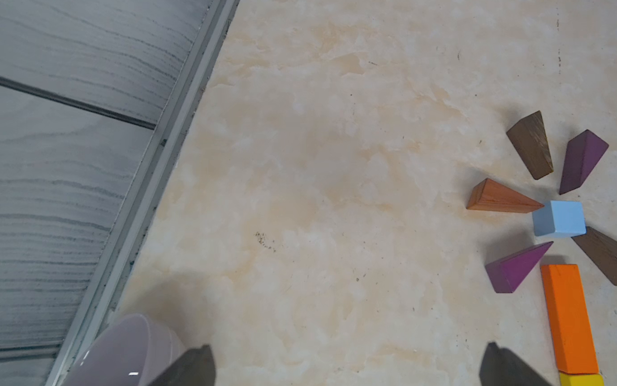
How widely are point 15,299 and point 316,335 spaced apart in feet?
0.855

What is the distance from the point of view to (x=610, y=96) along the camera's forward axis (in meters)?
0.314

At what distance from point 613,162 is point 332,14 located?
0.357m

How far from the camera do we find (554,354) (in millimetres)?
258

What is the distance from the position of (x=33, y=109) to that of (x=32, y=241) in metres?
0.107

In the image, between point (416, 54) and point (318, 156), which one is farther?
point (416, 54)

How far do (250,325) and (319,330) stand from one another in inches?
2.53

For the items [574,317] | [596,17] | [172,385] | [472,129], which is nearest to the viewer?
[172,385]

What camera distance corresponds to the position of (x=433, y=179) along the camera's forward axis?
30.7 centimetres

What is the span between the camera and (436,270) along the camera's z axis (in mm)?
285

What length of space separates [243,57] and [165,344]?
0.283m

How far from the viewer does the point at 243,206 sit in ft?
1.037

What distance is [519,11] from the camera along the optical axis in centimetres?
35.1

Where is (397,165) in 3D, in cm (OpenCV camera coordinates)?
(9.7, -2.7, 31.4)

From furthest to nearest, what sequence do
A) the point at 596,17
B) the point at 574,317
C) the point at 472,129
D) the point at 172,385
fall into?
the point at 596,17 > the point at 472,129 > the point at 574,317 > the point at 172,385

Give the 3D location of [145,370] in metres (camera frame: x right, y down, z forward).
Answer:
(-0.103, 0.106, 0.207)

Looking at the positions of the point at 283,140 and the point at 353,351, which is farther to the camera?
the point at 283,140

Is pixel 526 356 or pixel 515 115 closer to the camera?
pixel 526 356

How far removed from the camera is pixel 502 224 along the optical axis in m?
0.290

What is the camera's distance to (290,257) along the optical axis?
0.300m

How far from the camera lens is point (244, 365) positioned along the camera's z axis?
280 millimetres

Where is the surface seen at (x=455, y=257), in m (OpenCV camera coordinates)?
(0.147, 0.060, 0.286)

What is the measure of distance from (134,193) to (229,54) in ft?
0.613
